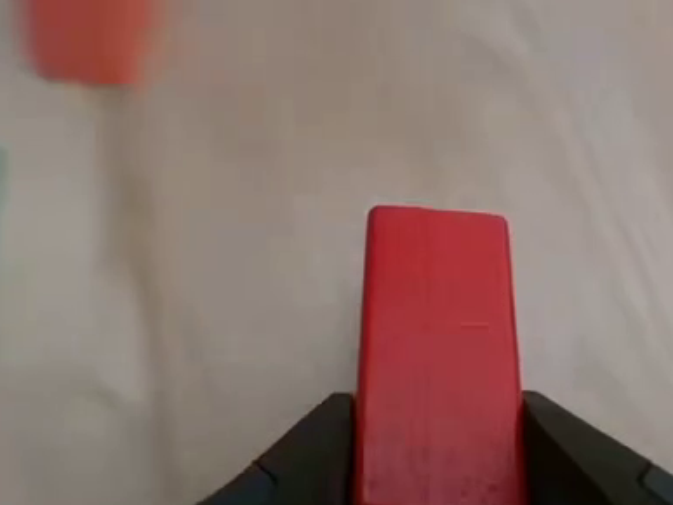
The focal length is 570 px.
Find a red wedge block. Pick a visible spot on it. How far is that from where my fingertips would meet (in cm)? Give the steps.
Where the fingertips would meet: pixel (435, 411), depth: about 10.9 cm
Red wedge block: pixel (86, 33), depth: about 15.2 cm
Ahead = object depth - fingertip depth = 15.2 - 10.9 = 4.3 cm
Right of the fingertips: about -9.0 cm
Down from the fingertips: about -9.4 cm
Distance = sqrt(ahead^2 + right^2 + down^2) = sqrt(4.3^2 + (-9.0)^2 + (-9.4)^2) = 13.7 cm
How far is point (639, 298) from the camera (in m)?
0.144
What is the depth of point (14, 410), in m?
0.135
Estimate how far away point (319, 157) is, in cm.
15.3
